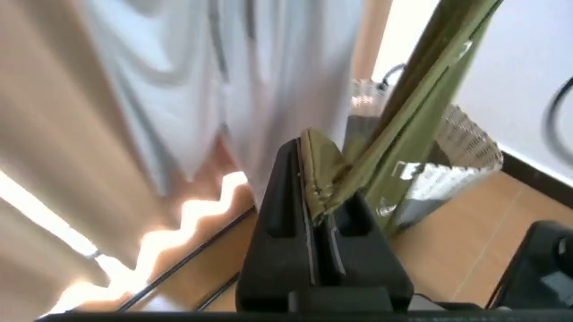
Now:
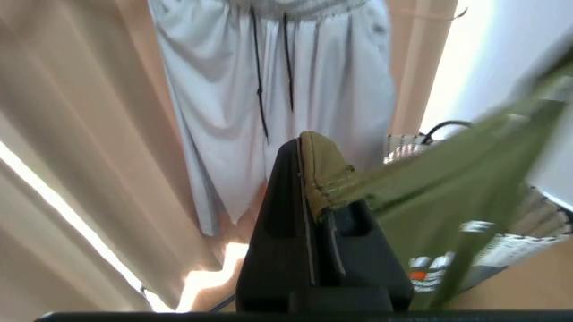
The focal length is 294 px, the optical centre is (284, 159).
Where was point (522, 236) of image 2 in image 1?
[465, 168]
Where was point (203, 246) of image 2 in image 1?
[158, 206]
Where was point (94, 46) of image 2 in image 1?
out of view
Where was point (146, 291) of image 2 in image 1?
[102, 256]
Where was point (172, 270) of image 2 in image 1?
[127, 234]
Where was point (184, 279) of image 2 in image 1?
[140, 241]
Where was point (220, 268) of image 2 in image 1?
[178, 227]
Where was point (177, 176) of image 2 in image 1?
[120, 131]
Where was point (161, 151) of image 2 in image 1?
[96, 101]
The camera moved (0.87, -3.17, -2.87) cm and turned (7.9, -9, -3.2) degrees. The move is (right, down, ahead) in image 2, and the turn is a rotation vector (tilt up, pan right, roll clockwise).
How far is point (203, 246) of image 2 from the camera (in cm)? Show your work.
Same point in image 1: (158, 206)
Lens distortion: small
With the camera's turn undone = (158, 206) rotated by (-7.9, 9, 3.2) degrees = (203, 239)
Shift in y = 239 - 246 = -7 px, too small to triangulate
Estimated depth ≈ 94.8 cm
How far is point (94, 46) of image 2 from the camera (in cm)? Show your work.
Same point in image 1: out of view, so can't triangulate
Estimated depth ≈ 50.6 cm
